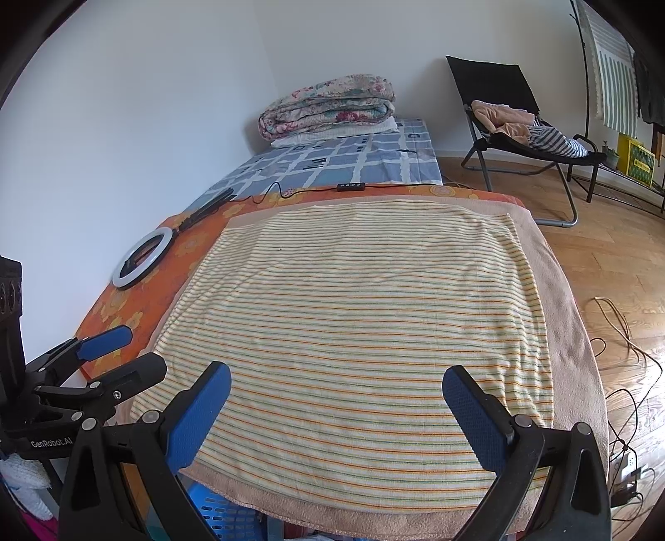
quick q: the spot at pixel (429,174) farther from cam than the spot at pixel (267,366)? yes
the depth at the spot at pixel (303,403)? The spot at pixel (303,403) sits about 9.6 inches away.
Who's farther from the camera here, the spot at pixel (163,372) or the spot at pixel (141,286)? The spot at pixel (141,286) is farther.
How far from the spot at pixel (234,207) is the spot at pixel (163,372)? Looks like 25.7 inches.
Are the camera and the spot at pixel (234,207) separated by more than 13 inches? yes
